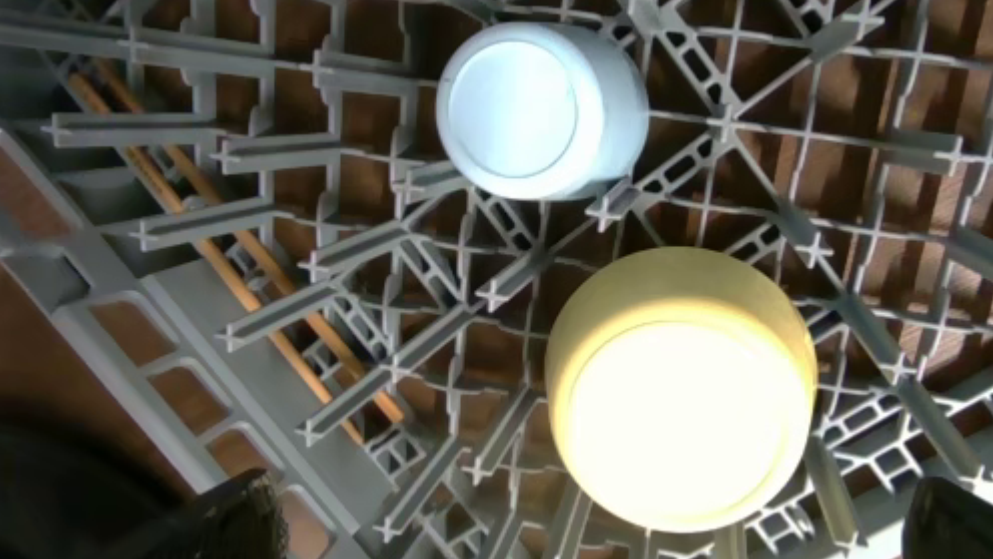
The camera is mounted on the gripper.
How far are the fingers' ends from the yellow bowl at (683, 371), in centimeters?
14.9

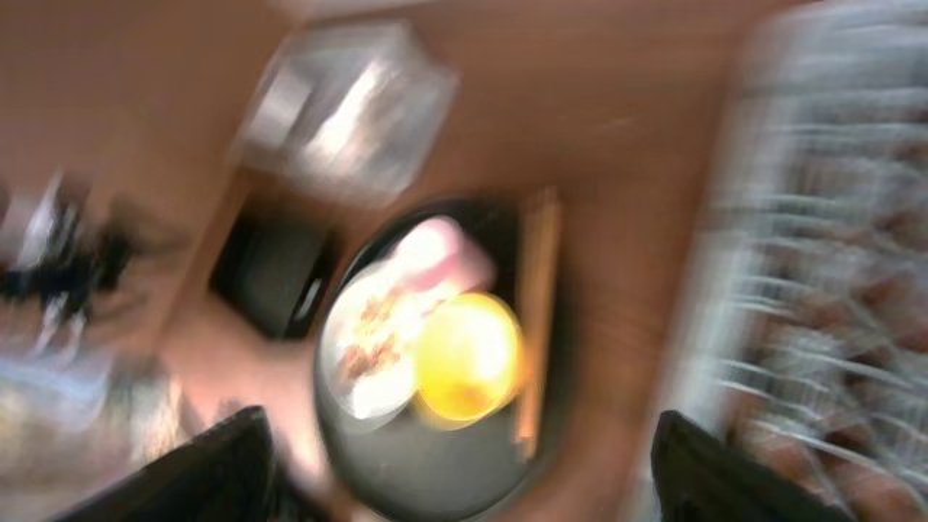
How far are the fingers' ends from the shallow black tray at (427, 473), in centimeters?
43.6

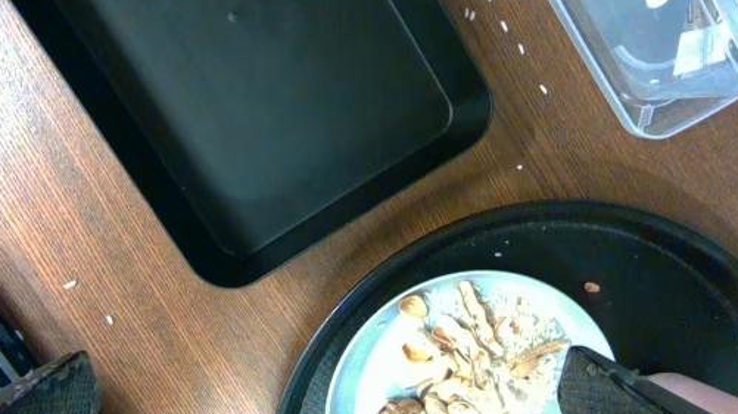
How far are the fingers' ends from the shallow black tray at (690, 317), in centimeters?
32.8

